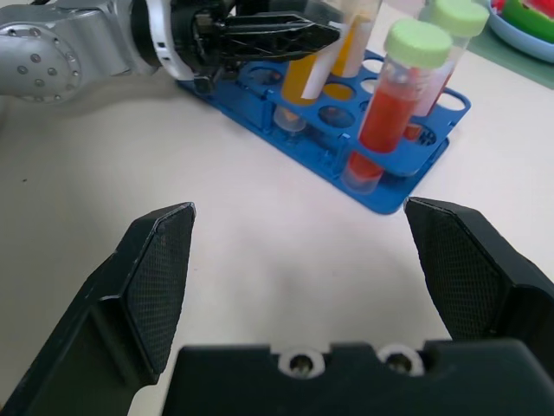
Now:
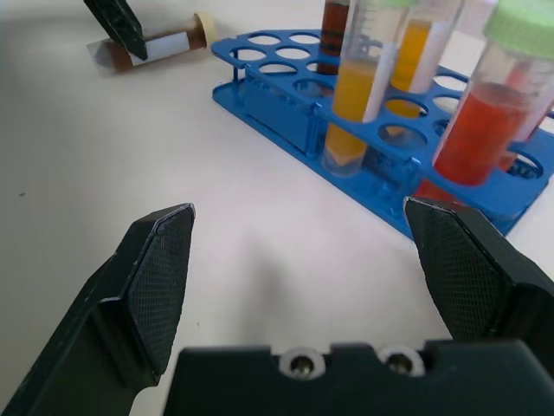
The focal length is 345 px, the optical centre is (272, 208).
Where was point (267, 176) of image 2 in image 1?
[232, 151]
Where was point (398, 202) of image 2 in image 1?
[336, 166]
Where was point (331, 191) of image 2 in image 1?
[285, 161]
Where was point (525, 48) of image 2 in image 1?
[410, 60]
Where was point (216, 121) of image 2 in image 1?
[182, 104]
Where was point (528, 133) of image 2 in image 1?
[428, 109]
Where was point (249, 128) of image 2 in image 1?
[212, 109]
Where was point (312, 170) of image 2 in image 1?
[268, 144]
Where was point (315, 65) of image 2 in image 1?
hidden
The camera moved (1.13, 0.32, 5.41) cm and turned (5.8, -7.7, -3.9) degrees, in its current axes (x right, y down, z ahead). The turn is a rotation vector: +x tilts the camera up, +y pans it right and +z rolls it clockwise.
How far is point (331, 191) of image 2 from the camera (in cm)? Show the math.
Same point in image 1: (285, 161)
Lens distortion: small
Corrected for the turn = (285, 161) rotated by (-5.8, 7.7, 3.9) degrees = (334, 198)
Parallax in y = 198 − 191 = 7 px, too small to triangulate
Estimated depth ≈ 22.5 cm
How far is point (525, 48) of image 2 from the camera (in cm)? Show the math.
Same point in image 1: (410, 60)
Lens distortion: small
Corrected for the turn = (410, 60) rotated by (-5.8, 7.7, 3.9) degrees = (470, 103)
Parallax in x = 470 − 525 = -55 px
Pixels from centre = 470 − 272 = 198 px
Depth = (focal length × move right − pixels from centre × move ahead) ÷ parallax = (345 × 1.13 − 198 × 5.41) ÷ (-55) = (389.85 − 1071.18) ÷ (-55) = -681.33 ÷ (-55) = 12.4 cm
